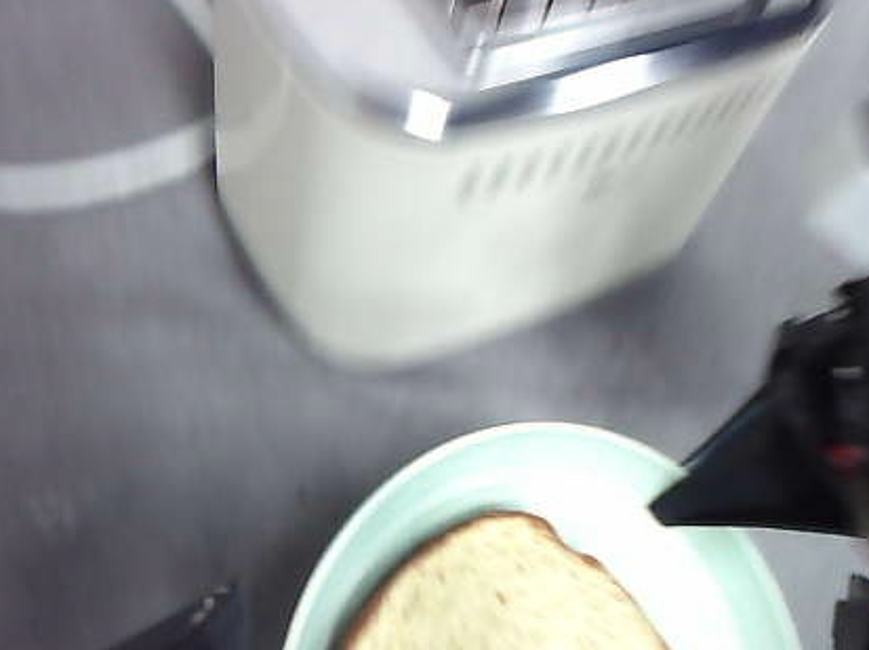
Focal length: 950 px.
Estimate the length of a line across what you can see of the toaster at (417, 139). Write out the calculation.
Physical size ≈ 24.8 cm
Edges: (217, 139), (748, 139)
Apparent size = 748 − 217 = 531 px
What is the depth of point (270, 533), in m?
0.432
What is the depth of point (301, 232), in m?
0.403
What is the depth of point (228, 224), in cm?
50.2
